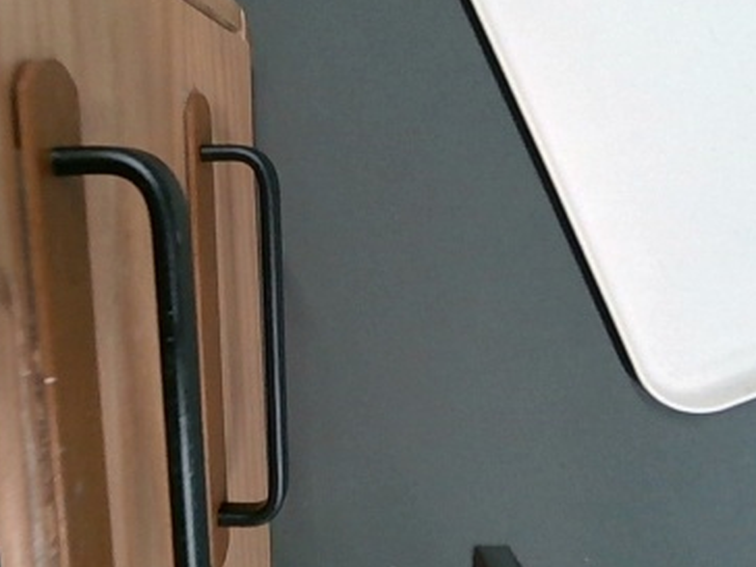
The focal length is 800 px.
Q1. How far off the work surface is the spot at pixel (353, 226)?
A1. Its height is 0.000 m.

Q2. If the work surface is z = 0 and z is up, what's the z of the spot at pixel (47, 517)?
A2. It's 0.294 m up.

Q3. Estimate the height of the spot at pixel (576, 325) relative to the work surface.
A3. Its height is 0.000 m.

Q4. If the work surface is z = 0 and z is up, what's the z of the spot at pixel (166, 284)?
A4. It's 0.279 m up.

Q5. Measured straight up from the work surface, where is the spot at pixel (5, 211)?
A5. Its height is 0.297 m.

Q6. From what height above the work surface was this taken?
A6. It's 0.461 m up.

